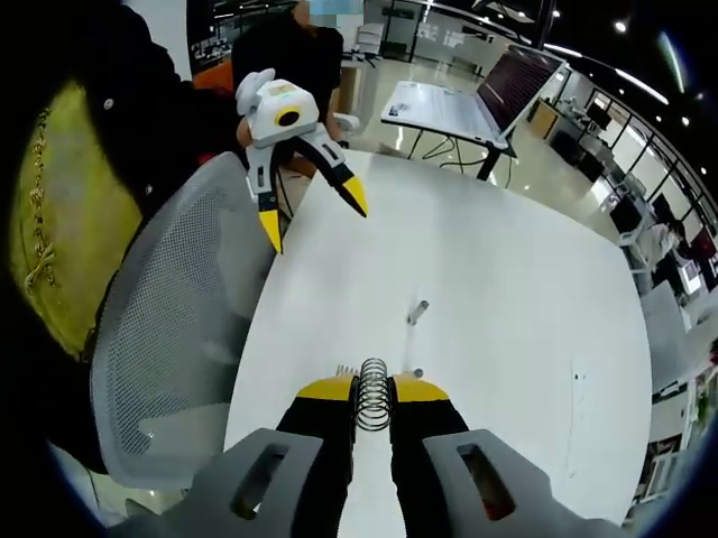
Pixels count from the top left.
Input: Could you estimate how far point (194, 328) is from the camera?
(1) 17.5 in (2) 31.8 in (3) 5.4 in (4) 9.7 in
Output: (4) 9.7 in
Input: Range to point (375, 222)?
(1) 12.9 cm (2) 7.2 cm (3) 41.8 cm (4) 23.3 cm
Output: (3) 41.8 cm
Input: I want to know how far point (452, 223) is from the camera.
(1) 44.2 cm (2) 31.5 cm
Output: (1) 44.2 cm
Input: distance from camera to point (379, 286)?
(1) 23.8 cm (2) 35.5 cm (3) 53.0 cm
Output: (2) 35.5 cm
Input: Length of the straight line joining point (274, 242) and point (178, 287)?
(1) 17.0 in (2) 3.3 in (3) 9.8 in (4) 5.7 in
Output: (4) 5.7 in
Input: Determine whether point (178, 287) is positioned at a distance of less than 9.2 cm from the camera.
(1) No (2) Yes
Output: (1) No
